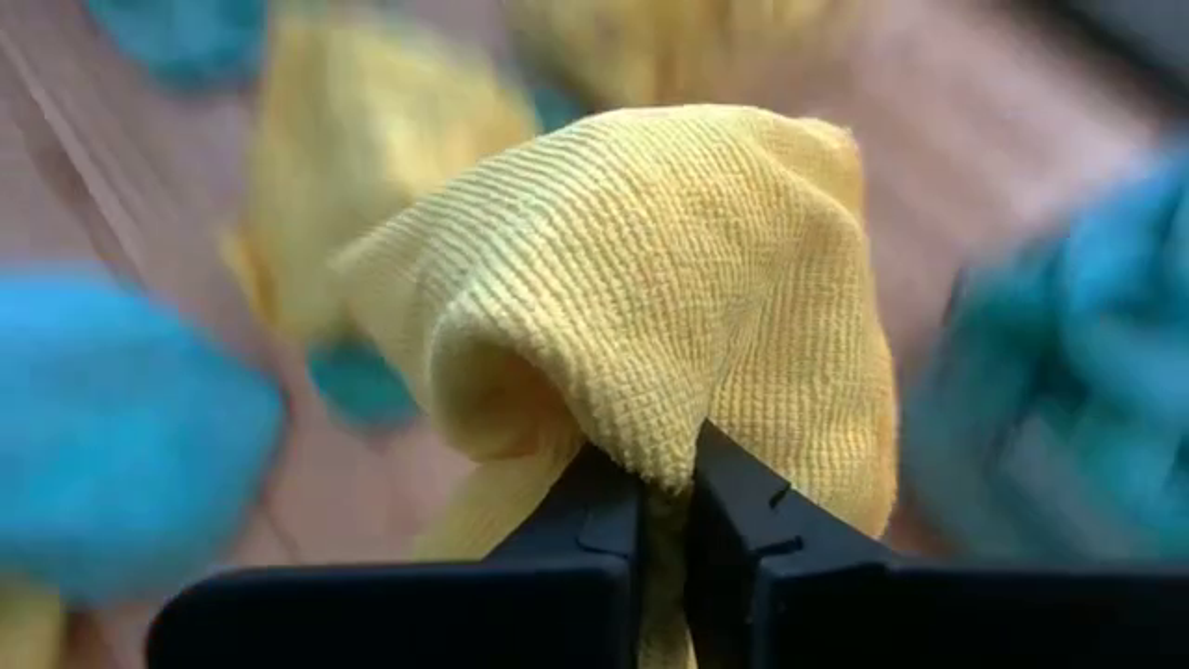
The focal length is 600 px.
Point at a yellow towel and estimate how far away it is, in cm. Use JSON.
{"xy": [641, 298], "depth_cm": 8.8}
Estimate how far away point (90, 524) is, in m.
0.218
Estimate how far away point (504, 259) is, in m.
0.086
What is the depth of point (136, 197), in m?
0.312
